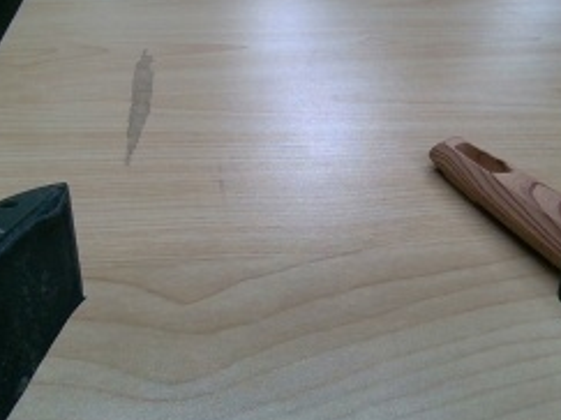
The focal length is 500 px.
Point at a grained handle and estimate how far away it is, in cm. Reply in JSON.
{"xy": [532, 208], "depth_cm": 16.4}
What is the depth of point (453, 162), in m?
0.188
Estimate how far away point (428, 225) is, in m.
0.176
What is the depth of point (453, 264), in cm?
16.3
